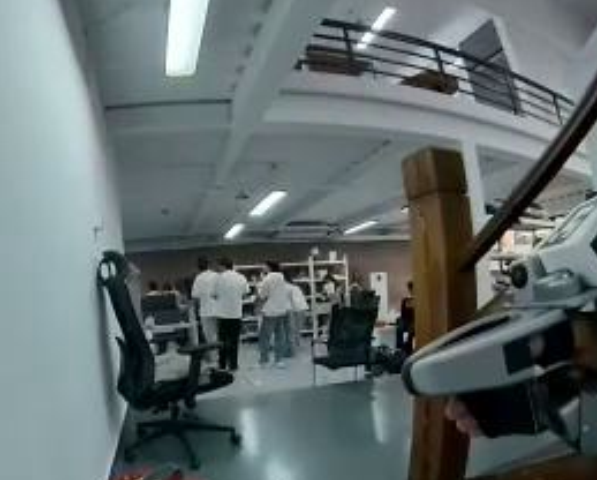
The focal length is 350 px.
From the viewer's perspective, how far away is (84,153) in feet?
5.271

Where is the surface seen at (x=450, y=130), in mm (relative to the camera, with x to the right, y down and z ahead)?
(1672, -1215, 3998)

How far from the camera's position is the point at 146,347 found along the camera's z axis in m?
1.526

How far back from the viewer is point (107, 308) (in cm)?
181.5

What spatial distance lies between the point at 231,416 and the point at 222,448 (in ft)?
1.857

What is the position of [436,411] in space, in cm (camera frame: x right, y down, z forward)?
(50.4, 54.9, 112.6)

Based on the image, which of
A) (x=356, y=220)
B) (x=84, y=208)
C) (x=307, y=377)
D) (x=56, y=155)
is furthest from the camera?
(x=356, y=220)

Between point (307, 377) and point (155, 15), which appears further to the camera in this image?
point (307, 377)

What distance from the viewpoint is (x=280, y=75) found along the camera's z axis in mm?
2567

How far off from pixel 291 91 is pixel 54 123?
2.584 meters

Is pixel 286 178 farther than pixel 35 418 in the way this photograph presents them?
Yes

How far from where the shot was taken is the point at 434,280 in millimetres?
1203

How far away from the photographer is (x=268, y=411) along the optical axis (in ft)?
7.719

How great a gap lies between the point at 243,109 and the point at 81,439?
9.090 feet

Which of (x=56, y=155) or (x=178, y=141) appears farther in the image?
(x=178, y=141)

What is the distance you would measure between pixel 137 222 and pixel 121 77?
9.316 ft

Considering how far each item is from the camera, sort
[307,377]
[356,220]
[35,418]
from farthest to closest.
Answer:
[356,220] → [307,377] → [35,418]

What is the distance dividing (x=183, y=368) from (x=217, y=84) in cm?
235.5

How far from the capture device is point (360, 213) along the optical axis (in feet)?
18.852

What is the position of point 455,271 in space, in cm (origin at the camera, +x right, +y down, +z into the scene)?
(51.5, 8.4, 118.0)

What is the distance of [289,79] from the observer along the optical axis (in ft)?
10.822

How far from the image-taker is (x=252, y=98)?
2.819 metres

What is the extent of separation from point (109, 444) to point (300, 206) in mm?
4520
